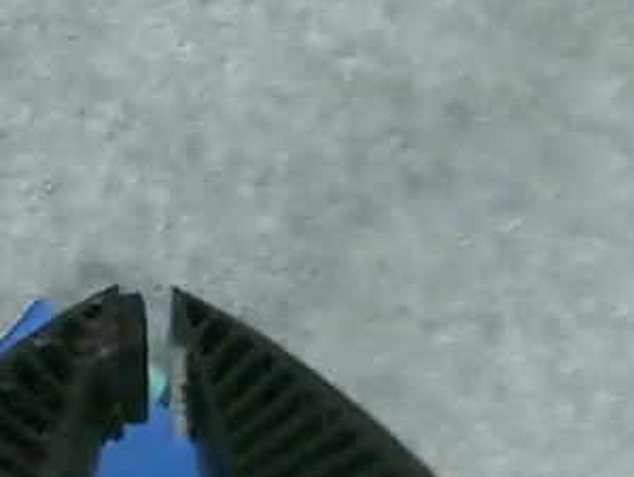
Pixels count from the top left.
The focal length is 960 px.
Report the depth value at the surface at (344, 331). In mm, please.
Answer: 317
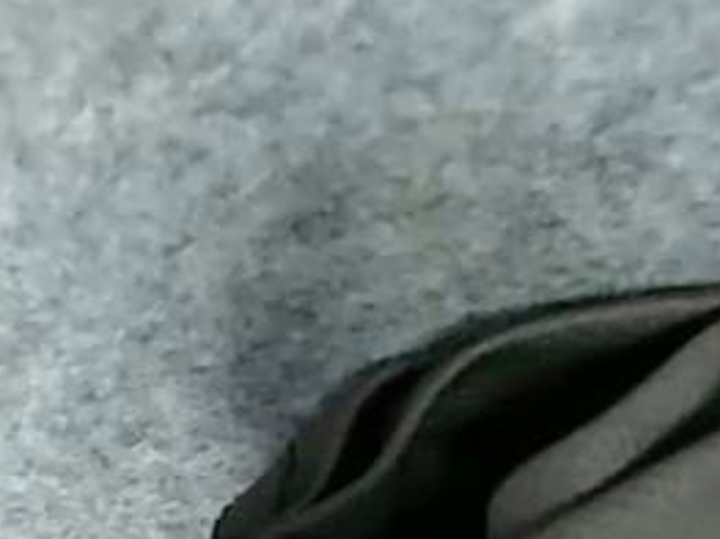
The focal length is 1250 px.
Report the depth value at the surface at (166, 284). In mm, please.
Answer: 113
